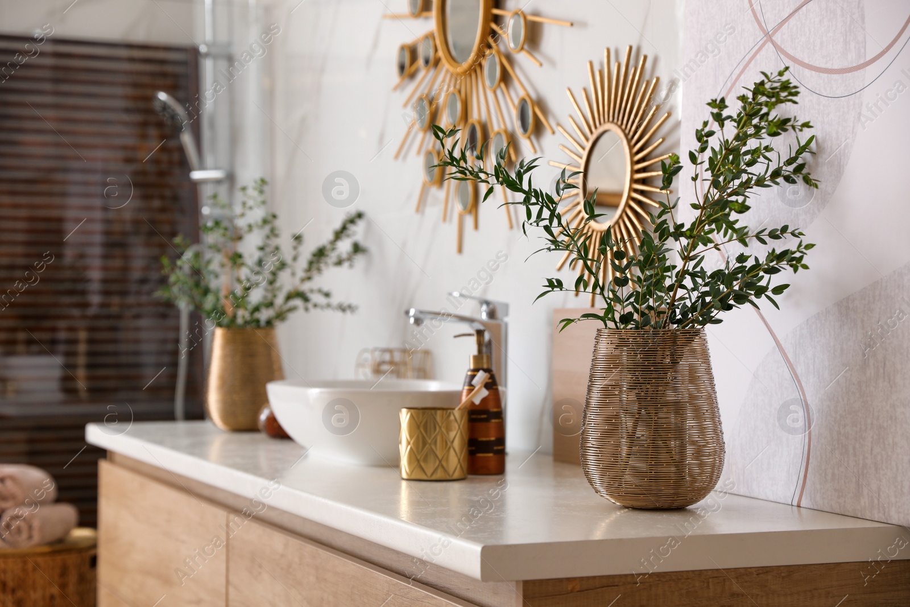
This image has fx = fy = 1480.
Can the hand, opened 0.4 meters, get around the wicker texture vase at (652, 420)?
yep
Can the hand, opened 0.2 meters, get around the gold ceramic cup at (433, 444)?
yep
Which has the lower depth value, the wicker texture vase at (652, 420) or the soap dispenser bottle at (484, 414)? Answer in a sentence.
Between the wicker texture vase at (652, 420) and the soap dispenser bottle at (484, 414), the one that comes first in depth is the wicker texture vase.
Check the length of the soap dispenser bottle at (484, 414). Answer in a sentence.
The longest measurement of the soap dispenser bottle at (484, 414) is around 0.21 meters.
